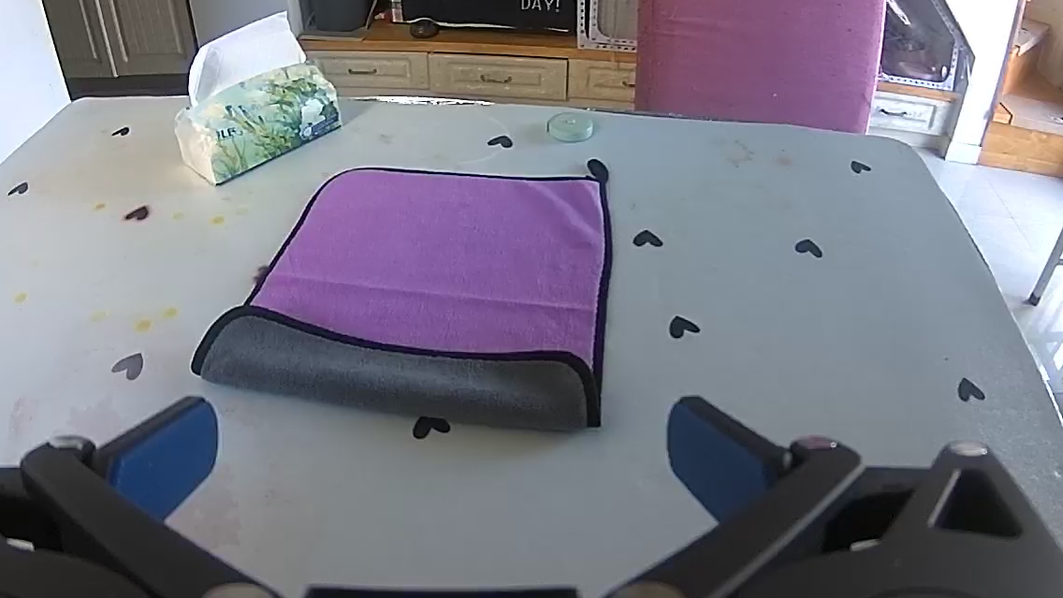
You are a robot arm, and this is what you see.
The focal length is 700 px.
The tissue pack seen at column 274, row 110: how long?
18.7 cm

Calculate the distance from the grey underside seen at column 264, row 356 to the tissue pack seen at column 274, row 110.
33.7 cm

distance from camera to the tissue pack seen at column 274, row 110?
74.3 cm

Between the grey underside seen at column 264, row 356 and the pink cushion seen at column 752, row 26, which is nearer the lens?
the grey underside

